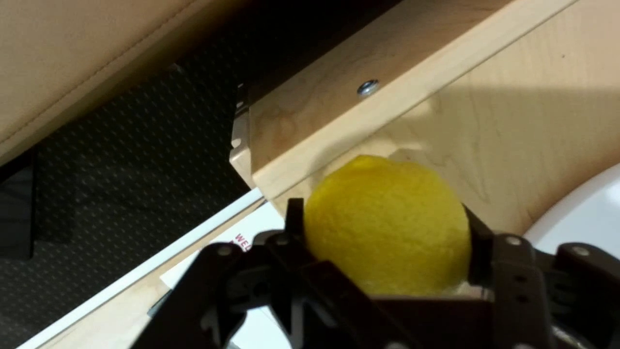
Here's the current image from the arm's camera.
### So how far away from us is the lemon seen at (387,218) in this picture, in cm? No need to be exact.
13 cm

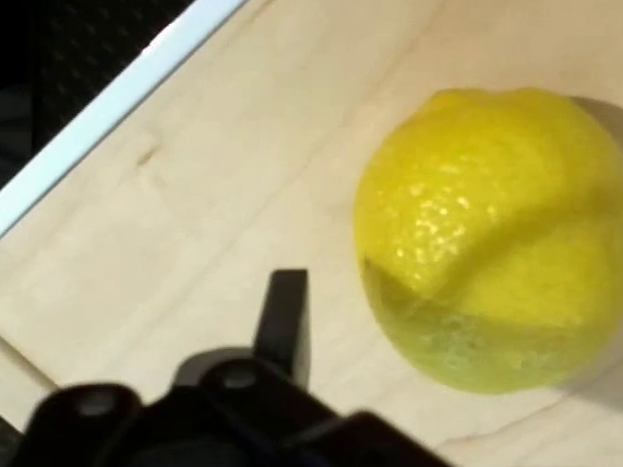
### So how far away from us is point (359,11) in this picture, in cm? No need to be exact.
20 cm

